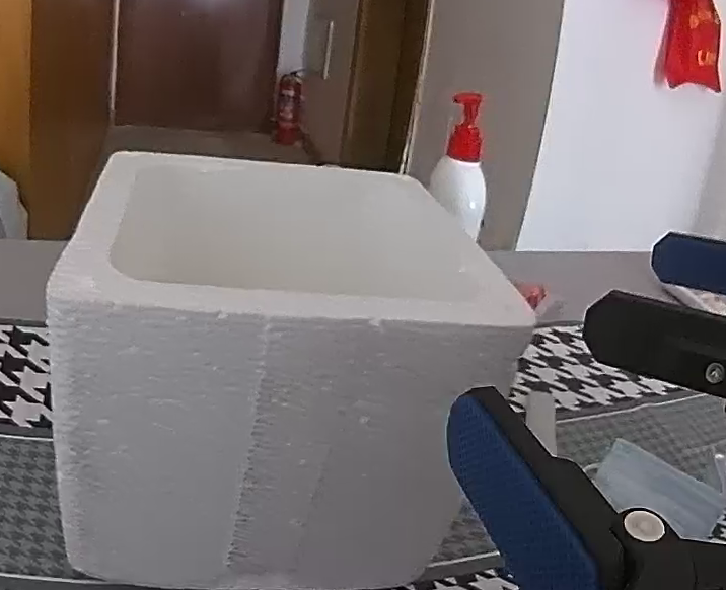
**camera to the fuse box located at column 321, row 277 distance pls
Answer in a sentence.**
I don't see the fuse box anywhere in the frame.

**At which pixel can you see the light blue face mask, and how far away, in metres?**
column 661, row 495, 0.4 m

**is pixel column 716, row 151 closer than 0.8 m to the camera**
no

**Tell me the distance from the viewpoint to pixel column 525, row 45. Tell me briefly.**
1.6 m or so.

